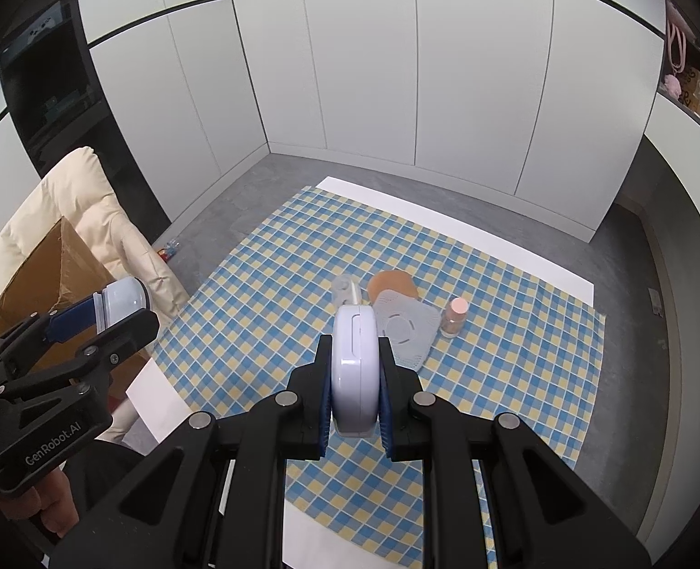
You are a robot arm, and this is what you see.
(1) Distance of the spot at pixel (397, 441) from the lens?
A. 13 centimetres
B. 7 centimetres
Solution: B. 7 centimetres
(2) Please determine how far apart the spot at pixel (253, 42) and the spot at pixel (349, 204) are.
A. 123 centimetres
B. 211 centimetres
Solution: A. 123 centimetres
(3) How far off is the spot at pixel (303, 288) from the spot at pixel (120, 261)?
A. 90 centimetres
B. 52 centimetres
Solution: B. 52 centimetres
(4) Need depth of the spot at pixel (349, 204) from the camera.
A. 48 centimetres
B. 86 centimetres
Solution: A. 48 centimetres
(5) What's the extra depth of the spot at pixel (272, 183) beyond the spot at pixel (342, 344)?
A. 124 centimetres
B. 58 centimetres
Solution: A. 124 centimetres
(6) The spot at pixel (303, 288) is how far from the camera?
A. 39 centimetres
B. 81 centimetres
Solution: A. 39 centimetres
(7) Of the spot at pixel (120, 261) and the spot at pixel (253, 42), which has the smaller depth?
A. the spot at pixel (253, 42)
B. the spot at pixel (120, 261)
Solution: B. the spot at pixel (120, 261)
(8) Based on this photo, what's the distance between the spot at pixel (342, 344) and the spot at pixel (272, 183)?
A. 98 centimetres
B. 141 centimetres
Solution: B. 141 centimetres
